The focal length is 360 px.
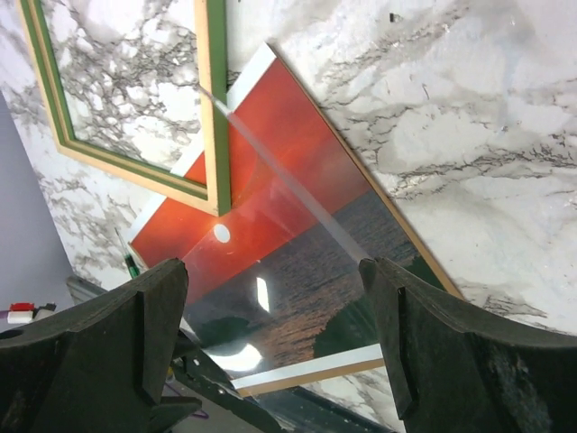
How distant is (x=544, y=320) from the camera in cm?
25.9

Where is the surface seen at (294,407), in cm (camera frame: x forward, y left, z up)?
(48.9, -0.5, -26.2)

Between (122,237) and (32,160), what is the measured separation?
262 mm

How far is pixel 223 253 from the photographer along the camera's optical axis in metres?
0.434

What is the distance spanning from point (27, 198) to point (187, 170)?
508mm

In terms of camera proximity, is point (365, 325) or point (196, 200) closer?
point (365, 325)

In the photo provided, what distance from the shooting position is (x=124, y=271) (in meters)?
0.617

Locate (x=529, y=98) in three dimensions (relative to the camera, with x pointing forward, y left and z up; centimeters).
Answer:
(21.3, -14.5, 7.3)

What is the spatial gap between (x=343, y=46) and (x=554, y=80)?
0.137m

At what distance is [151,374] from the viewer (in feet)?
0.354

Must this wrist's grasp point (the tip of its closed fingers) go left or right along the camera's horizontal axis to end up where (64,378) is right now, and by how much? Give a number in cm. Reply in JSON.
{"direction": "left", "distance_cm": 3.8}

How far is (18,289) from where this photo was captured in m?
0.727

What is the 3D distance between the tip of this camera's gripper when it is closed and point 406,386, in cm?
6.8

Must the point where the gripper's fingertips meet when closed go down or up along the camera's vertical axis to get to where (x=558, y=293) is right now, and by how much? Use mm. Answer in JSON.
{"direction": "down", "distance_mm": 33}

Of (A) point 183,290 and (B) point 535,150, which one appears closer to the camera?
(A) point 183,290

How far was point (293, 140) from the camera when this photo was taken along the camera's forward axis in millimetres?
311

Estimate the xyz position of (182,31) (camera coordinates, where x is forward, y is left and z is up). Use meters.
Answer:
(0.338, 0.104, 0.180)

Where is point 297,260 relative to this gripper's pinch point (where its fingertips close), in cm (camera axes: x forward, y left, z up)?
(22.1, -1.2, -2.4)

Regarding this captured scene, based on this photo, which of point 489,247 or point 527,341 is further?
point 489,247

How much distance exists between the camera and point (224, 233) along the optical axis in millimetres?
418

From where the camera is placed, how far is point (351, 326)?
364mm

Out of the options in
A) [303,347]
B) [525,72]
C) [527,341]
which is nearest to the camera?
[527,341]

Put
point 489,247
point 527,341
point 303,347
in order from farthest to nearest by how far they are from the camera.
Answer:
point 303,347, point 489,247, point 527,341

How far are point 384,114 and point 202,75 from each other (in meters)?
0.166

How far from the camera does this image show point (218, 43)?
1.004 feet

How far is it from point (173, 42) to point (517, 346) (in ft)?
1.263

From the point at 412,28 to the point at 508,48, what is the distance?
0.060m
